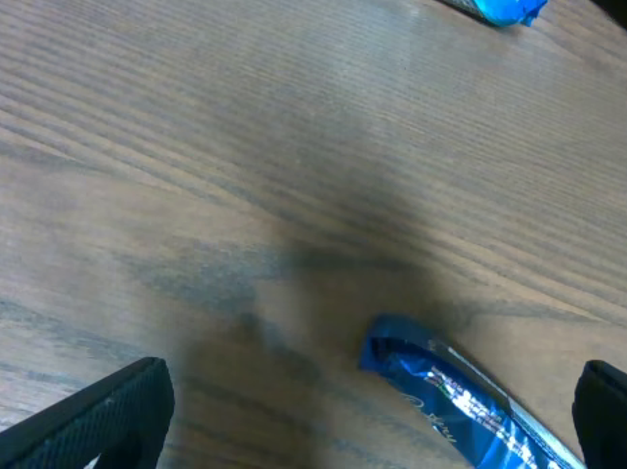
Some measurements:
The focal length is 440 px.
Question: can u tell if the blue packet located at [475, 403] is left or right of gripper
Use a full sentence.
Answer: Relative to my fingers, the blue packet located at [475, 403] is on my right.

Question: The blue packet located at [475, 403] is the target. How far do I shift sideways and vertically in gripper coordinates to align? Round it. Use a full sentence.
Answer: The in-plane displacement from the gripper axis to the blue packet located at [475, 403] amounts to 4 centimetres right and 7 centimetres down.

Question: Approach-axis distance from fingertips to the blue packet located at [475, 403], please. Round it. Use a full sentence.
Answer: Counting only the direction the gripper points, the blue packet located at [475, 403] is ahead of the jaw tips by 5 centimetres.

